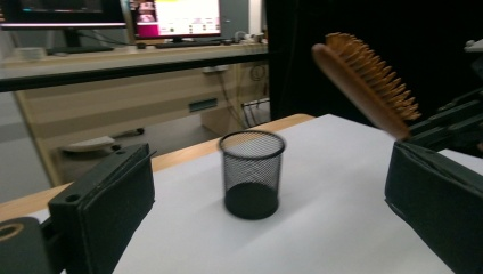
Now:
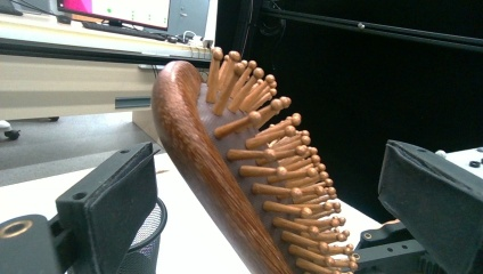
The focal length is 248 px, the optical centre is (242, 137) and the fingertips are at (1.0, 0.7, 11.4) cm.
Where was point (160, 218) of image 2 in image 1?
[280, 144]
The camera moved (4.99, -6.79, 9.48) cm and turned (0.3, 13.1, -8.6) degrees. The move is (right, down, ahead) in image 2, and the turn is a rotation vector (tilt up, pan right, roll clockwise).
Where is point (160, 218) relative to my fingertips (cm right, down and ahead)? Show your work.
Match in image 1: (280, 144)
Lens distortion: small
Corrected for the turn = (280, 144) rotated by (-0.3, -13.1, 8.6) degrees = (222, 147)
Parallax in y = 147 − 218 = -71 px
Pixels from centre = 147 − 137 = 10 px
Depth = (focal length × move down − pixels from centre × move ahead) ÷ parallax = (248 × (-6.79) − 10 × 9.48) ÷ (-71) = (-1683.92 − 94.8) ÷ (-71) = -1778.72 ÷ (-71) = 25.1 cm
Right of the camera = (x − centre x) × depth ÷ focal length = (160 − 242) × 25.1 ÷ 248 = -8.3 cm
Down from the camera = (y − centre y) × depth ÷ focal length = (218 − 137) × 25.1 ÷ 248 = 8.2 cm
Offset = (right, down, depth) − fingertips = (-8.3, 8.2, 25.1) − (1.0, 0.7, 11.4) = (-9.3, 7.5, 13.7) cm
Is that point where the fingertips would close? no
